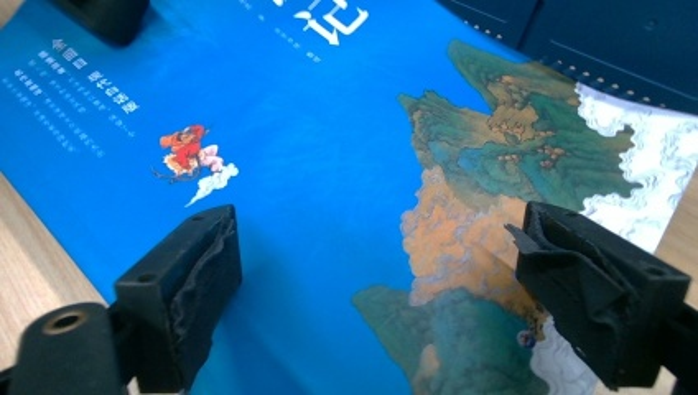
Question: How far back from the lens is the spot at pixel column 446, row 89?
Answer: about 14.0 cm

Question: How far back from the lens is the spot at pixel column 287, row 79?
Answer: about 14.2 cm

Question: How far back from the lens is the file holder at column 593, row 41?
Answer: about 13.6 cm

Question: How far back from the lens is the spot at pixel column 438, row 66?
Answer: about 14.5 cm

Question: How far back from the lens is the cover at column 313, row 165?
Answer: about 12.4 cm

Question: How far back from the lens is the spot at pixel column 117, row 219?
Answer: about 12.1 cm

